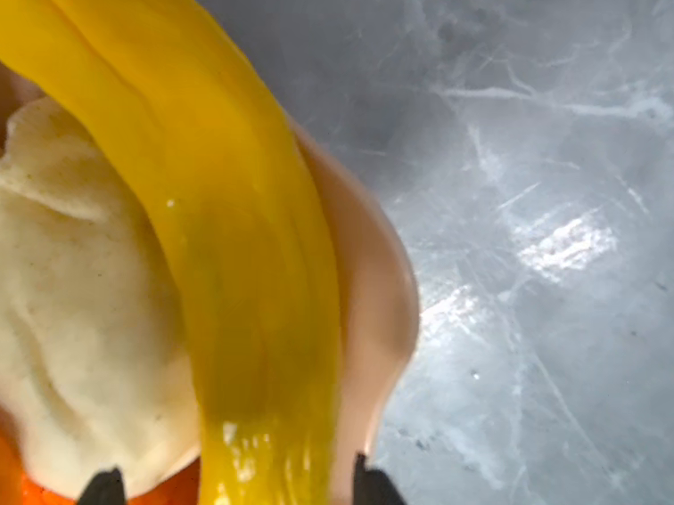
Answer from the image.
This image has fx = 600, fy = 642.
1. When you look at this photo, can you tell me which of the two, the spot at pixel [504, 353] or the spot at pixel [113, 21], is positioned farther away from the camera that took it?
the spot at pixel [504, 353]
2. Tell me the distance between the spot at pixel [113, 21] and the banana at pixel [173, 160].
about 22 mm
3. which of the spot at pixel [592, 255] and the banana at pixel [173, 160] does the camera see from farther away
the spot at pixel [592, 255]
